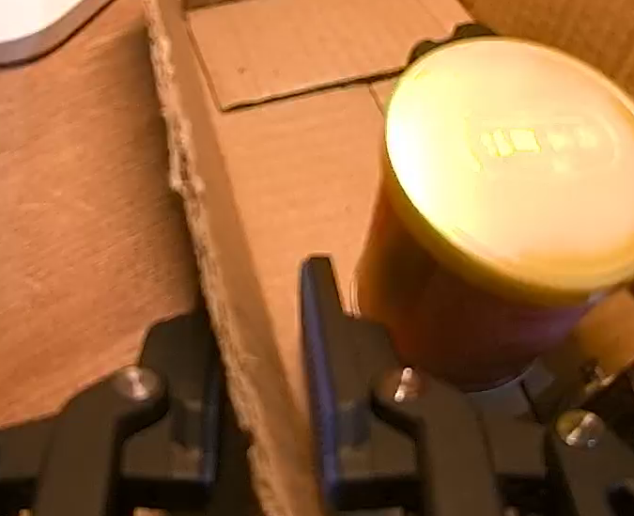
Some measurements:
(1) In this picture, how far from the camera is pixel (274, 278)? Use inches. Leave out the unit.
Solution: 5.8
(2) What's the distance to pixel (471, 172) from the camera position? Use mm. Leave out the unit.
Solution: 90
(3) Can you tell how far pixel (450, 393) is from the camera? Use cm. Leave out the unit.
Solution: 8.4
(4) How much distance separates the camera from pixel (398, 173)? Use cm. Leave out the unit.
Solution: 8.9
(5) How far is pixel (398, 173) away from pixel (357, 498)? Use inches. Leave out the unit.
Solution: 1.9
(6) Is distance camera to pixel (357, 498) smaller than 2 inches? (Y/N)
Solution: N
